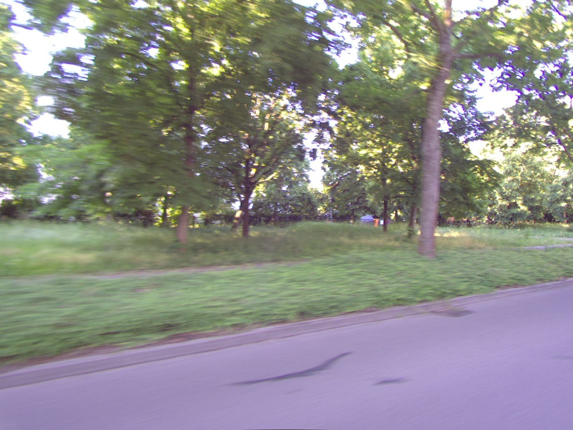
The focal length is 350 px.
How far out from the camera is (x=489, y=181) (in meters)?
16.8

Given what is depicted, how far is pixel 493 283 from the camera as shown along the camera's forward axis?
323 inches

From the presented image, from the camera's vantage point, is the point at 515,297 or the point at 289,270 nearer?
the point at 289,270

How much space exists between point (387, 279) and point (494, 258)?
4.01 metres

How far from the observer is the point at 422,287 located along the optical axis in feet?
22.1

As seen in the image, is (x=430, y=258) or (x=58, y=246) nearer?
(x=430, y=258)

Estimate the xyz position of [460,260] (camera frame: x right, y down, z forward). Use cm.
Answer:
(409, 103, 828)

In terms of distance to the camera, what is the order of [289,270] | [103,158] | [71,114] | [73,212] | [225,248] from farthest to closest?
1. [225,248]
2. [103,158]
3. [73,212]
4. [71,114]
5. [289,270]

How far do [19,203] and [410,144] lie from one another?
28.3 metres

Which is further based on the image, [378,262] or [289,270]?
[378,262]

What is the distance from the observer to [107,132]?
8.59 m

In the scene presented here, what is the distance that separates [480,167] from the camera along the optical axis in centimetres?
1718

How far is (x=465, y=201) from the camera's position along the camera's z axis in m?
18.5

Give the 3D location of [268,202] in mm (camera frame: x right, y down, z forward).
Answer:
(-1538, -986, 30619)

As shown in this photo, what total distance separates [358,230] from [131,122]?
1430 centimetres

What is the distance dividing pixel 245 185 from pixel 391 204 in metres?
16.3

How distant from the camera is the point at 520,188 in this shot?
3622 centimetres

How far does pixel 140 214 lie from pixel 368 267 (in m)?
29.7

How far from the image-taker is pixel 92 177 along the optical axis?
9343mm

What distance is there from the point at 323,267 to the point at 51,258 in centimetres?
695

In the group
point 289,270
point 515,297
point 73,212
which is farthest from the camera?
point 73,212

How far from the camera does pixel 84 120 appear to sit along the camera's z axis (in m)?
8.45

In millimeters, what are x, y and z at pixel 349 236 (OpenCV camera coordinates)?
(3039, 1011, 17035)
